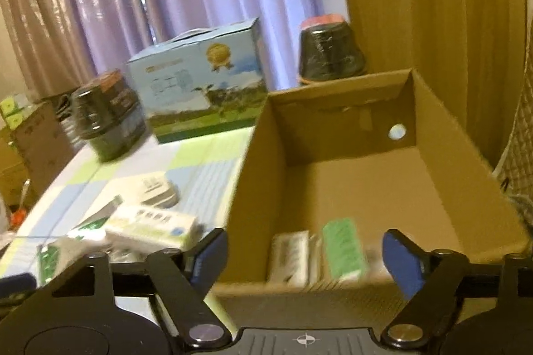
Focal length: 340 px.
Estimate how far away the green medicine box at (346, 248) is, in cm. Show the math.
True span ~ 3.5 cm
Edge pixels: (324, 255), (360, 245)
Apparent span = sqrt((360 - 324)**2 + (255 - 245)**2) = 37 px
Depth = focal length * true span / apparent span = 340 * 3.5 / 37 = 32.2 cm
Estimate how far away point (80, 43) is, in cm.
141.9
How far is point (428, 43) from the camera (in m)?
0.76
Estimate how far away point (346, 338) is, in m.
0.06
